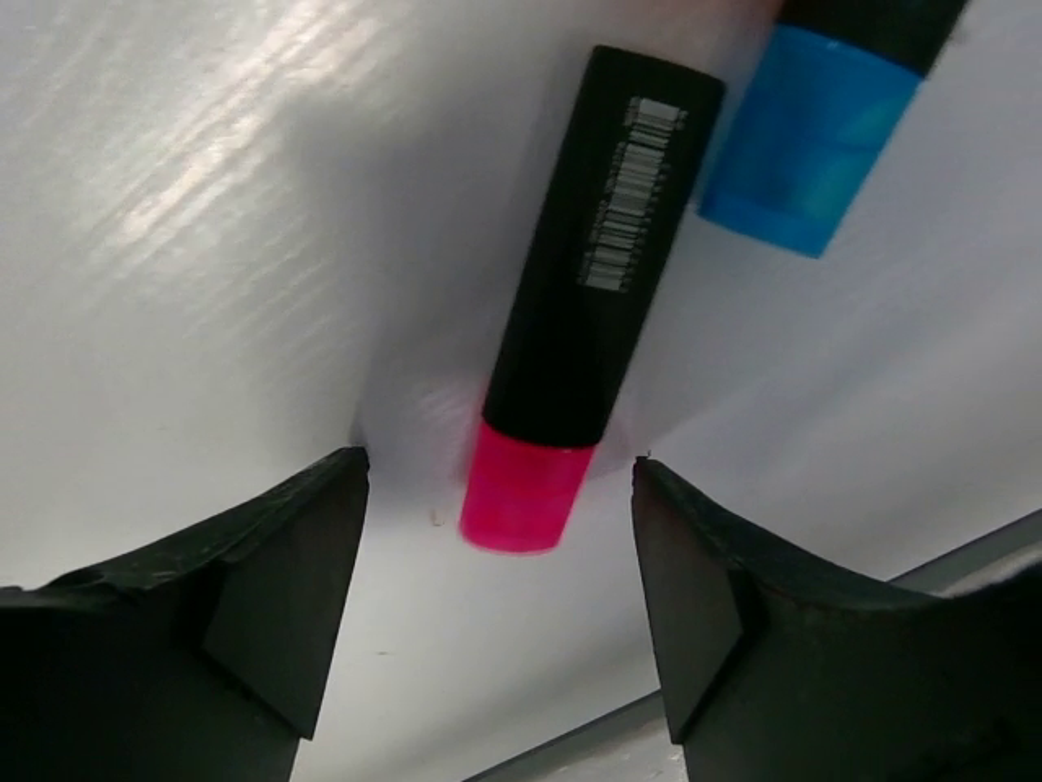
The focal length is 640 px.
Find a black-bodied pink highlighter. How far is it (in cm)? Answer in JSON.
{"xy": [645, 113], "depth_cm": 10.3}
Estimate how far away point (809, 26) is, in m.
0.096
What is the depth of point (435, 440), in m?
0.149
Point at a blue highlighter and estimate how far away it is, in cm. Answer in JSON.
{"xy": [844, 65], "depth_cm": 9.7}
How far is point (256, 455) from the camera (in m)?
0.147
